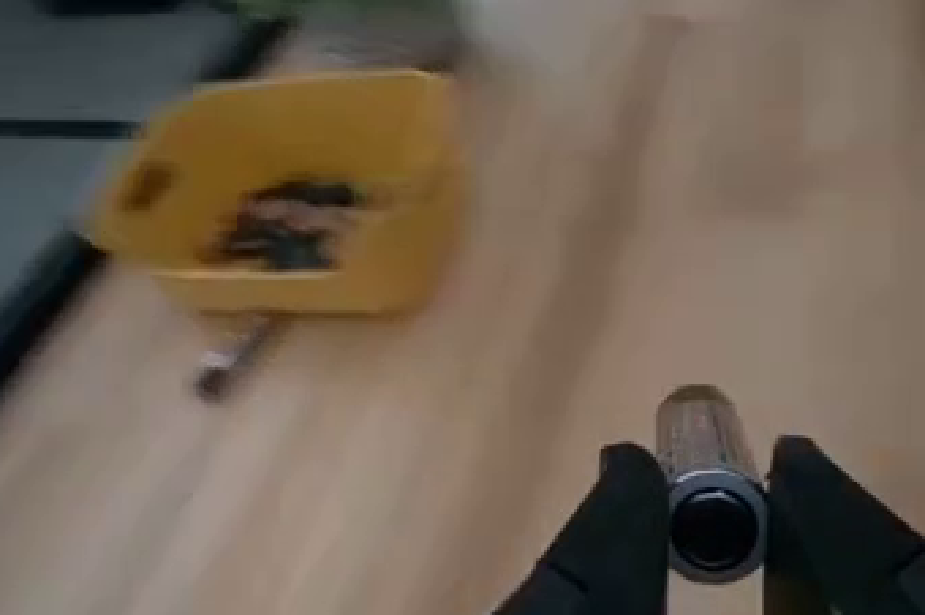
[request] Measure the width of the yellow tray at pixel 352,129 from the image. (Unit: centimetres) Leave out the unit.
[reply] 16.1
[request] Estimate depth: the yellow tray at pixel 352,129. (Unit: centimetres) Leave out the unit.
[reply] 42.1
